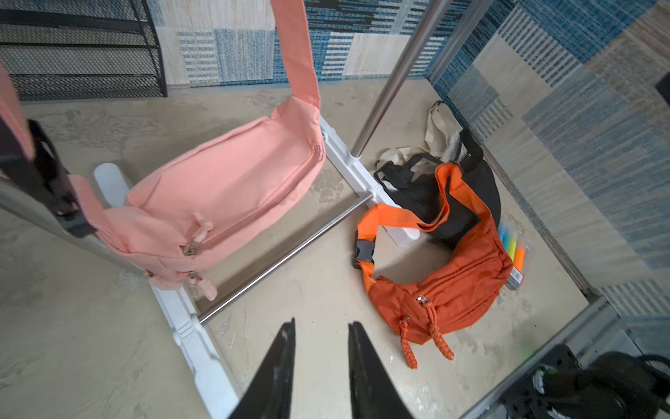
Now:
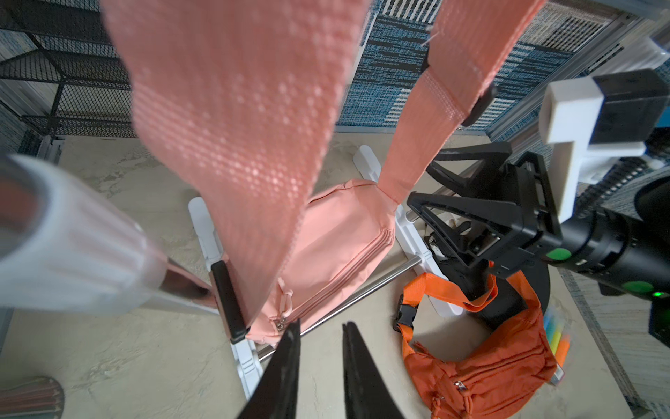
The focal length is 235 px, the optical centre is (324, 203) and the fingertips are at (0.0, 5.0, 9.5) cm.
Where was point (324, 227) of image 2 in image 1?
[251, 160]
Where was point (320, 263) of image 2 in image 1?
[247, 194]
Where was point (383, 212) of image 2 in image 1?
[307, 124]
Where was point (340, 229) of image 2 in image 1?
[269, 158]
